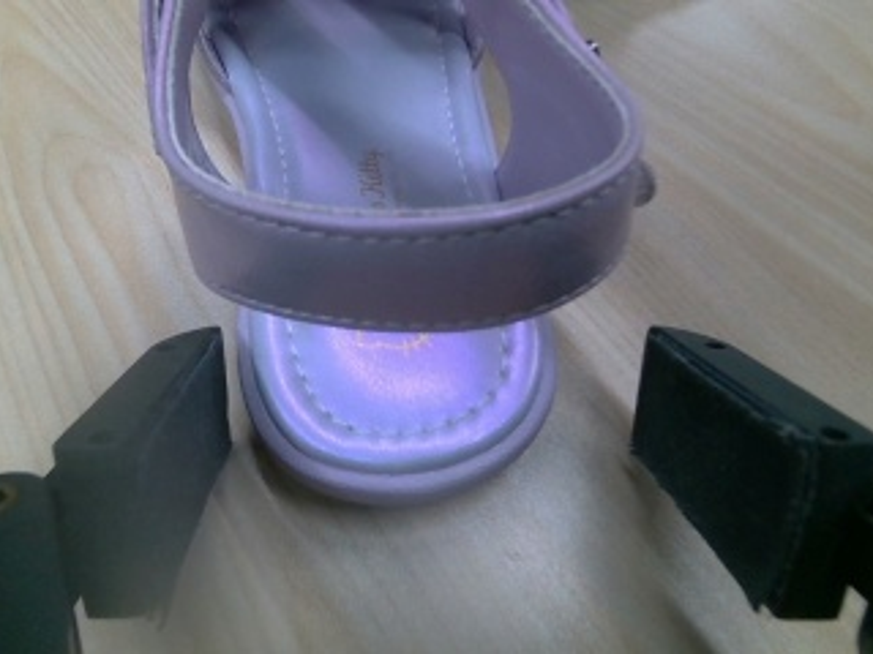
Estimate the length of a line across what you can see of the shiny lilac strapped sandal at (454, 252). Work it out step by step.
Real span ≈ 5.1 cm
Edge pixels: (192, 252), (620, 252)
Span in pixels = 620 − 192 = 428 px
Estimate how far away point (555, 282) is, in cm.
6.4
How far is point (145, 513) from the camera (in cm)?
6.3
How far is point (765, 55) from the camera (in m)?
0.159
